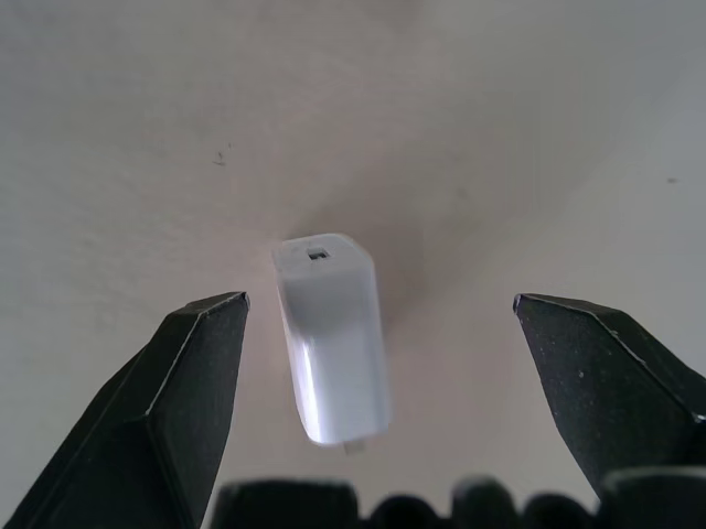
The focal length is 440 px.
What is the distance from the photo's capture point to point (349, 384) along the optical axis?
0.358 ft

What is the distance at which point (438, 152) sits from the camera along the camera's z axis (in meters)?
0.142

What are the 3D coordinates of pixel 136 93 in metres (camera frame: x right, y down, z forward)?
(-0.054, -0.043, 0.110)

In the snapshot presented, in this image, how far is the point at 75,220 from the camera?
11.3 centimetres

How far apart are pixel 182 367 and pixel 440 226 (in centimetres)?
10.3

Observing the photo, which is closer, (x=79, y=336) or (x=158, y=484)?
(x=158, y=484)

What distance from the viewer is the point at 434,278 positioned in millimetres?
148

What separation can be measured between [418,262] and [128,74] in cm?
10.0

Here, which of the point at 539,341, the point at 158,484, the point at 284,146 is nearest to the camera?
the point at 158,484

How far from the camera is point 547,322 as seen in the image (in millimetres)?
93

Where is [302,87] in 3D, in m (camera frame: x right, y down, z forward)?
(-0.013, -0.050, 0.123)

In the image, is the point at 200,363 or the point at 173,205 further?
the point at 173,205

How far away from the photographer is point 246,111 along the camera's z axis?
120mm

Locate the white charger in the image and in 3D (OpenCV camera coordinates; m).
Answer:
(330,336), at (-0.004, 0.018, 0.104)

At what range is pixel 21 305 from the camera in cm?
11.4

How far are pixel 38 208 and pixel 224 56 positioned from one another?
0.202ft

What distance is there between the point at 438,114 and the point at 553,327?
0.079m

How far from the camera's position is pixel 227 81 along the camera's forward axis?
116 mm
